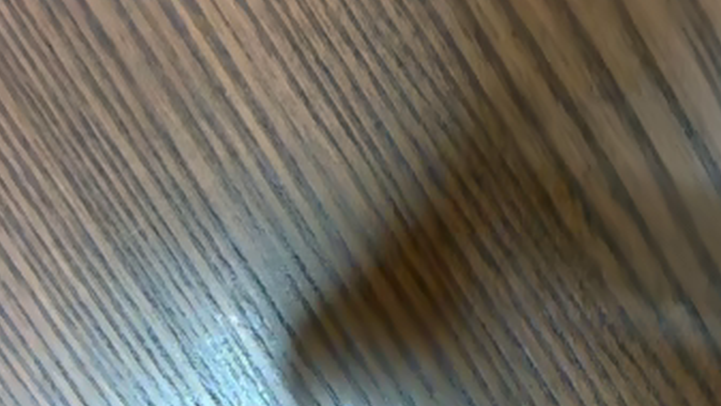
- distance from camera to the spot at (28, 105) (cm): 12.9
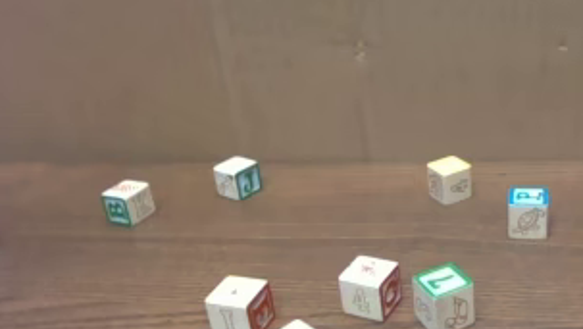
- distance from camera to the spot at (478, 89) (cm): 57.9
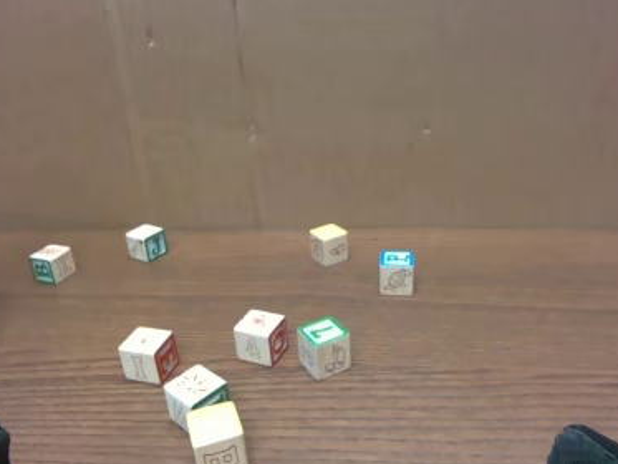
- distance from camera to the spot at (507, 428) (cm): 33.4
